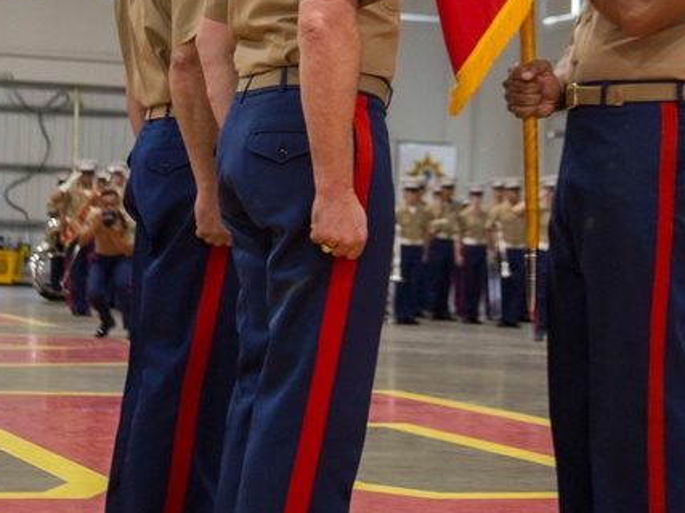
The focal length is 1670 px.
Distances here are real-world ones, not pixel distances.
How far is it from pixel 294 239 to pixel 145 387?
3.28 ft

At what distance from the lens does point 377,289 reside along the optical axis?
10.4 ft

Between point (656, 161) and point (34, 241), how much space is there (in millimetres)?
29052

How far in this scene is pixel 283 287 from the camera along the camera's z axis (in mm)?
3128

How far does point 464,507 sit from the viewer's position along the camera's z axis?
547 cm

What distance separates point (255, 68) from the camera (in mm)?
3244

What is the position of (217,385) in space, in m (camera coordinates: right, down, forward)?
(-0.29, 0.30, 3.98)

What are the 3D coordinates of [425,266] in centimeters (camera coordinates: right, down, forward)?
(125, 16, 2509)

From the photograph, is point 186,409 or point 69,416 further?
point 69,416

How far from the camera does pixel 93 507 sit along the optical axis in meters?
5.25

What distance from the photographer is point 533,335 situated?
62.8 ft

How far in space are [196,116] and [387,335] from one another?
15202mm

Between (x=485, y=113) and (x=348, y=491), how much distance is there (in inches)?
1193

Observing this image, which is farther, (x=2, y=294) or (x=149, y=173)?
(x=2, y=294)

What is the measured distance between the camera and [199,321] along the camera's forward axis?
3.93 metres

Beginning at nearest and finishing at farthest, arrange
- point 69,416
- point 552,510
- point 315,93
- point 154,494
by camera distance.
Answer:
point 315,93
point 154,494
point 552,510
point 69,416

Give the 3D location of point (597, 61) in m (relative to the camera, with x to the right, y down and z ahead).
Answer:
(0.54, -0.41, 3.50)

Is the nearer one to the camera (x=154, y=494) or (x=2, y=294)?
(x=154, y=494)

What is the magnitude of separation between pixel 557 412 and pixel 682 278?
405 mm

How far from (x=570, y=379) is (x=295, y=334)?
27.9 inches

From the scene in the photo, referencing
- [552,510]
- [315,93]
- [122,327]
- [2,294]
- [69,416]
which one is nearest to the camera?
[315,93]

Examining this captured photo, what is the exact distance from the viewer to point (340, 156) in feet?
9.97

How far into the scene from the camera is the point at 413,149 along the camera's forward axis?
109 feet
